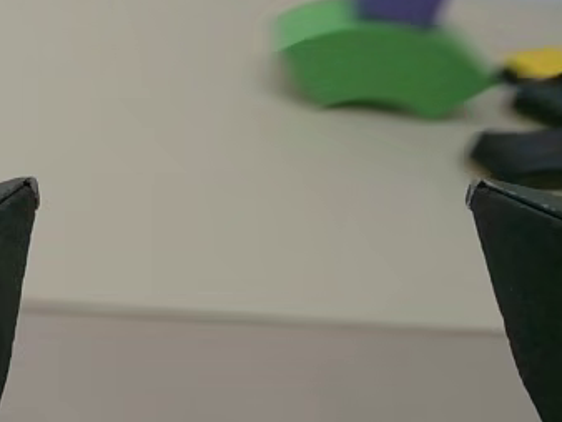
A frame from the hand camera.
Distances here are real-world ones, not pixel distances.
1. How far does the point at <335, 73> sit from the point at <546, 369>?
about 31.3 centimeters
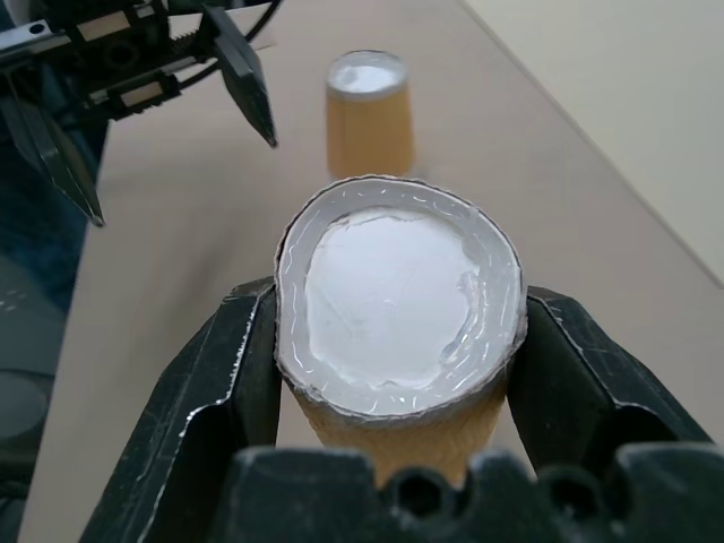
2. How far does the point at <585, 338> sit from the point at <511, 250>?
about 2.7 centimeters
